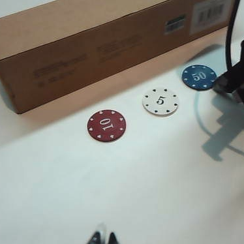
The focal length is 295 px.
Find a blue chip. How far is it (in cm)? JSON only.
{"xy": [199, 77], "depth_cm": 33.0}
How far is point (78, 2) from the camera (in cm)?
30.3
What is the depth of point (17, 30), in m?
0.276
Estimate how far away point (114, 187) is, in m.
0.252
